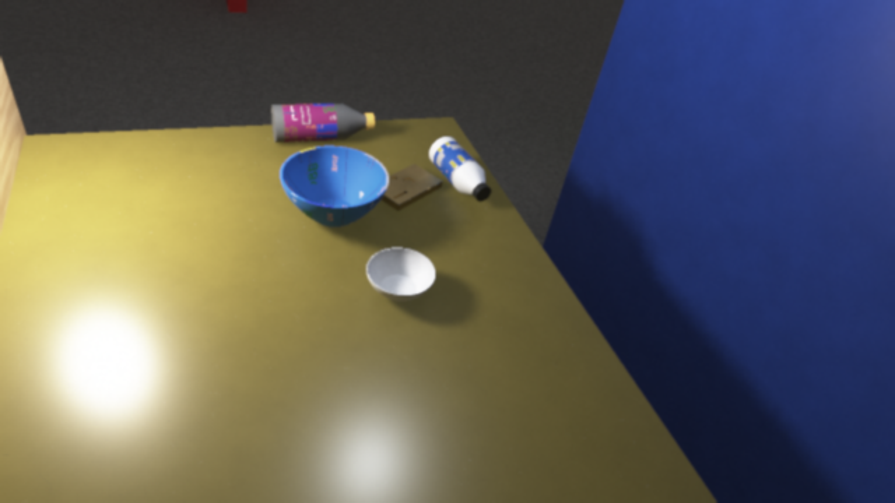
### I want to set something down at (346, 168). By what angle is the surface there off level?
Around 60 deg

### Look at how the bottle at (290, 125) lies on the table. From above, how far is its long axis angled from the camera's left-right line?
Around 18 deg

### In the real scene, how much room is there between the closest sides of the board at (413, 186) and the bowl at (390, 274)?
Around 5.3 in

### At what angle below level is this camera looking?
Around 40 deg

